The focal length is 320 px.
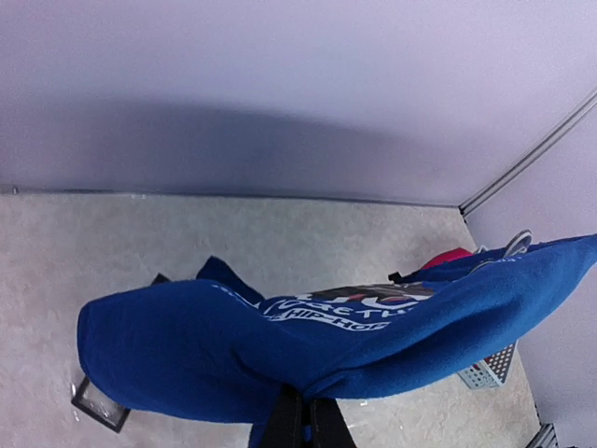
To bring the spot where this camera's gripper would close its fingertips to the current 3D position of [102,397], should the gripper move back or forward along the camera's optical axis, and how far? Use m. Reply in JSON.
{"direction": "forward", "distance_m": 0.220}

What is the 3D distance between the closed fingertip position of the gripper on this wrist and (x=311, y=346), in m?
0.015

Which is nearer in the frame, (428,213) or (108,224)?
(108,224)

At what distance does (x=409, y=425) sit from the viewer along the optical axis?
466 mm

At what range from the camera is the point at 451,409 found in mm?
516

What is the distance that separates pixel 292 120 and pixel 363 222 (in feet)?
0.983

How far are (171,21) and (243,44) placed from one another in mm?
90

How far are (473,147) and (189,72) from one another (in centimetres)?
61.6

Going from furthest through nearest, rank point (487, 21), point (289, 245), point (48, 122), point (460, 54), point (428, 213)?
point (428, 213), point (289, 245), point (460, 54), point (487, 21), point (48, 122)

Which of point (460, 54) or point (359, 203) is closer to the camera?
point (460, 54)

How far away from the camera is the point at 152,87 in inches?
13.75

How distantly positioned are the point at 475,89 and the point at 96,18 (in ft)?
1.902

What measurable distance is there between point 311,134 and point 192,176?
20.5cm

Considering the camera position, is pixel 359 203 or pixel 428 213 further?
pixel 428 213

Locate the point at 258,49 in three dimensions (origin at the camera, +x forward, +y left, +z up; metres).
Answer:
(0.349, 0.045, 0.202)

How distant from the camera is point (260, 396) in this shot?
10.1 centimetres

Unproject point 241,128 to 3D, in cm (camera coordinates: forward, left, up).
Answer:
(45.6, 8.1, 13.3)

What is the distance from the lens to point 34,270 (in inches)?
13.75

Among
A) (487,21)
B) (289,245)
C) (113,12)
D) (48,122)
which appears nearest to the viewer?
(113,12)

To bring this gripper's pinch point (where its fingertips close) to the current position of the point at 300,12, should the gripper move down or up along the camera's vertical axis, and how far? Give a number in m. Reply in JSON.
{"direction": "up", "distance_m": 0.288}

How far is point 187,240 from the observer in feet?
1.597

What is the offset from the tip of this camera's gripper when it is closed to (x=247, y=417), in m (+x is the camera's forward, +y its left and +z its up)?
(0.012, 0.019, -0.020)

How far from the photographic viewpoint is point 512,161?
772 millimetres

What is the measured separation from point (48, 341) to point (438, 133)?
2.410 ft

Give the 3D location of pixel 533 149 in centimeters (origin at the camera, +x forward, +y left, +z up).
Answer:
(72.7, -65.7, 19.6)

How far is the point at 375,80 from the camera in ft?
1.428

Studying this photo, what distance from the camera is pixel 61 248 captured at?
0.385 m
